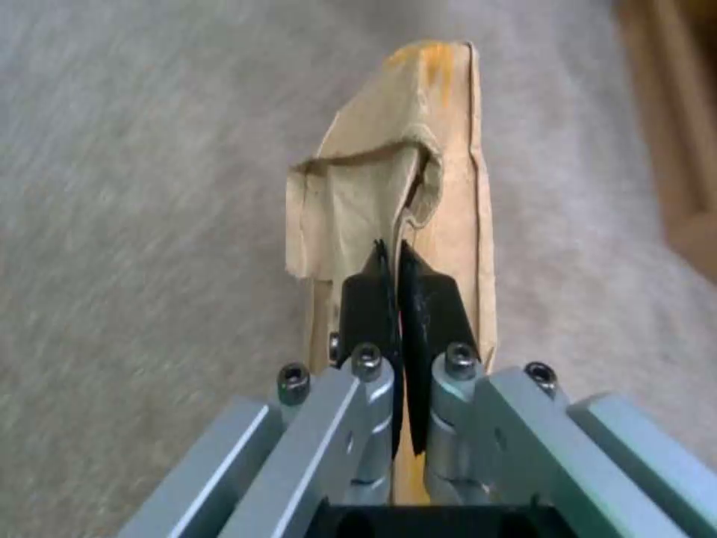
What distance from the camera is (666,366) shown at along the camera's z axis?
0.45 m

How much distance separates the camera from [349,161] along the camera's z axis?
0.14m

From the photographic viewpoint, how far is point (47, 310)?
0.536 feet

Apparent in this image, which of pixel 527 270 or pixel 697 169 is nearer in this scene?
pixel 527 270

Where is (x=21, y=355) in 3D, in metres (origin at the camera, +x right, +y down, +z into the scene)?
(-0.145, 0.028, 0.155)

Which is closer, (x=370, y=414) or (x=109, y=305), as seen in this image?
(x=370, y=414)

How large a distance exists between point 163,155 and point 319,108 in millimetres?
117

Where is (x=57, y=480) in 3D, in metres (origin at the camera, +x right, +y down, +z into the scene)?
(-0.125, 0.065, 0.150)

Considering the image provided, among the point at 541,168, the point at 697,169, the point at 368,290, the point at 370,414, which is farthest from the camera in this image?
the point at 697,169

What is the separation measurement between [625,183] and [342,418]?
64.1cm

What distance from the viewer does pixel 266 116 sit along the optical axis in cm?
25.3

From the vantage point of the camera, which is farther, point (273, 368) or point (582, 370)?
point (582, 370)

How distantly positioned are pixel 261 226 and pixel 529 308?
10.03 inches

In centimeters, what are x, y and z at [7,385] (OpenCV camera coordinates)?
(-14.6, 3.6, 15.0)

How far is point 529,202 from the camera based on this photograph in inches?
15.60

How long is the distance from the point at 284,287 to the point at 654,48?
72.4 cm

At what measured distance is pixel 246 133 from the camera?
241 millimetres

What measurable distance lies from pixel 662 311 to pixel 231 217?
563mm

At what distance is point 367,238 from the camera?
14.3 cm

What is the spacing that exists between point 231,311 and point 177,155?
0.255 ft

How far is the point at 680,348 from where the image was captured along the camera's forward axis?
0.49 meters

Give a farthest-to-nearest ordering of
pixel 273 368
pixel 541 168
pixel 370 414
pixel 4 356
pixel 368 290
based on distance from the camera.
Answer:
pixel 541 168, pixel 273 368, pixel 4 356, pixel 368 290, pixel 370 414

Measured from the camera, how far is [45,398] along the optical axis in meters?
0.15
